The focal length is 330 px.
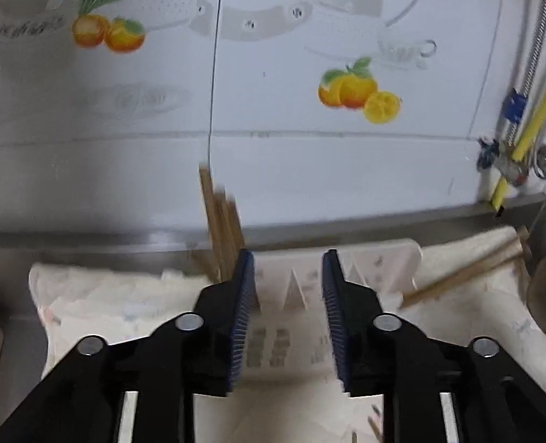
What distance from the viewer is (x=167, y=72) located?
248mm

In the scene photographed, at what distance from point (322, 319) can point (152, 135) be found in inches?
8.56

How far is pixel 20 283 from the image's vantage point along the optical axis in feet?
0.99

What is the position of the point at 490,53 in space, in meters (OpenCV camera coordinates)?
(0.272, -0.201, 0.306)

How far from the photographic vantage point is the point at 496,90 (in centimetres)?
34.2

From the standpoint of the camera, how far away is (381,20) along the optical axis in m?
0.26

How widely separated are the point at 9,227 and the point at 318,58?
381 millimetres

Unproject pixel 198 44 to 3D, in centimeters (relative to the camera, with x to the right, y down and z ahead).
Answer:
(-6.3, -14.4, 24.0)

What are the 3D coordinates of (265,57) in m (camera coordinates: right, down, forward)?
(-0.008, -0.141, 0.261)

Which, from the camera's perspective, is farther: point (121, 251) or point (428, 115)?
point (428, 115)

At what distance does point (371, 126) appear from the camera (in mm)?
331

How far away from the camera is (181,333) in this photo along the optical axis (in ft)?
0.26

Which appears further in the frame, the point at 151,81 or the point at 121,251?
the point at 121,251

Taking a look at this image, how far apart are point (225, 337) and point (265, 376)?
267 mm

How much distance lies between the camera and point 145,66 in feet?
0.79

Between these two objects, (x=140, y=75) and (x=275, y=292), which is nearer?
(x=140, y=75)

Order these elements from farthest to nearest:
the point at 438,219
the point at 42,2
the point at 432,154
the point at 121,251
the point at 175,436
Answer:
the point at 438,219
the point at 432,154
the point at 121,251
the point at 42,2
the point at 175,436

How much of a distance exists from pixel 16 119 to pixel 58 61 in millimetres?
73

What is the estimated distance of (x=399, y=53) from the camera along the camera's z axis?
285 millimetres

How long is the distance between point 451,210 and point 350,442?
348mm

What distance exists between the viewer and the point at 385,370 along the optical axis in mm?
73

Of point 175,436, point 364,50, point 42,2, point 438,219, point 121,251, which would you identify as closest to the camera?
point 175,436

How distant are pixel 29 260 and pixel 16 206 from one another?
60mm
